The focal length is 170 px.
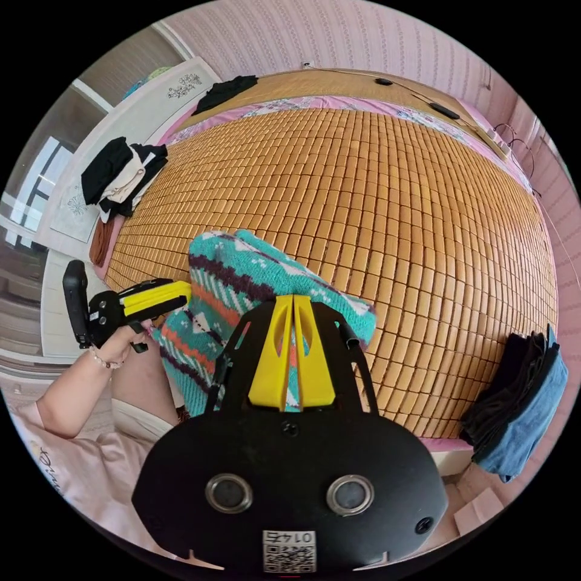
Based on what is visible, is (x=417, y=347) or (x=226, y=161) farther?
(x=226, y=161)

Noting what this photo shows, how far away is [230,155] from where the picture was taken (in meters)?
0.422

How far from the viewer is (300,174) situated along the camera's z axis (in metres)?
0.344

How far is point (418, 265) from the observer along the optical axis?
0.815ft

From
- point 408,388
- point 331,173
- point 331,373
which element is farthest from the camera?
point 331,173

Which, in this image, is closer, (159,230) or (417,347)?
(417,347)

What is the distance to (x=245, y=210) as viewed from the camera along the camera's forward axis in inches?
14.10

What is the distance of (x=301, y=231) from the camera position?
312mm

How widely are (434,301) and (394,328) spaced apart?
0.306 feet

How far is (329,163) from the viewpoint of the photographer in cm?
32.8

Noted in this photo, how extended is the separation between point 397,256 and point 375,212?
9.9cm

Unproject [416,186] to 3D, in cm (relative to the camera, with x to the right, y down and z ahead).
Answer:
(28.0, -24.6, 27.0)

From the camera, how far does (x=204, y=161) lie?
0.454 metres

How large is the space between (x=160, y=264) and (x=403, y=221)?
619 mm

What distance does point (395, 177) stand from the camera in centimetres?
28.5

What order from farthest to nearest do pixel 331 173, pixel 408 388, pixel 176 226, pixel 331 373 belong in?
pixel 176 226, pixel 331 173, pixel 408 388, pixel 331 373

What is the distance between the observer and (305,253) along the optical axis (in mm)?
301

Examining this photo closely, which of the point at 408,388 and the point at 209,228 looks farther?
the point at 209,228

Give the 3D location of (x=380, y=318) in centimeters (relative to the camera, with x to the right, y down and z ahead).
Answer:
(14.7, 3.6, 25.4)

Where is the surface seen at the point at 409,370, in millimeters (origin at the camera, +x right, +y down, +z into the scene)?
(197, 124, 227)

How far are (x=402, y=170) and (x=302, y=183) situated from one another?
0.807ft

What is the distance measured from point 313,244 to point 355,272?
3.58 inches

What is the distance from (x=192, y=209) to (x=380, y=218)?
19.44 inches
